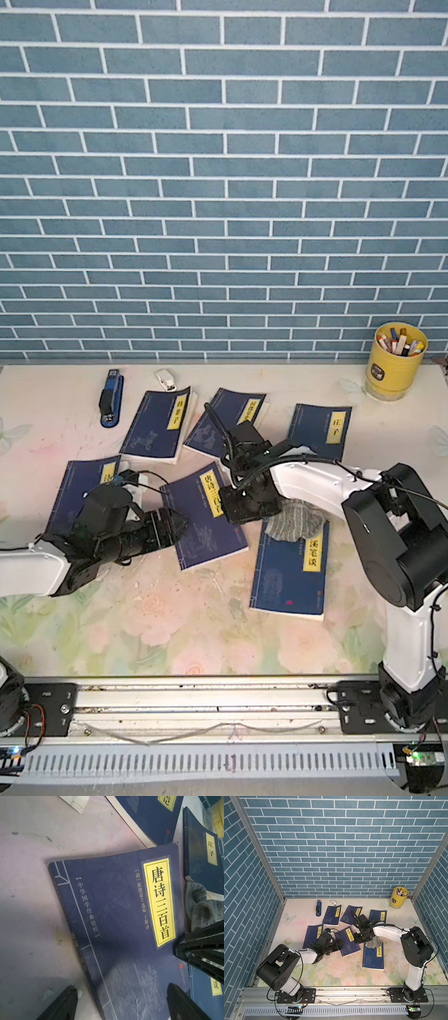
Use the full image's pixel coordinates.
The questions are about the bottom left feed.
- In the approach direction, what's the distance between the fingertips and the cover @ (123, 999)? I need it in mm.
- Looks like 11 millimetres.
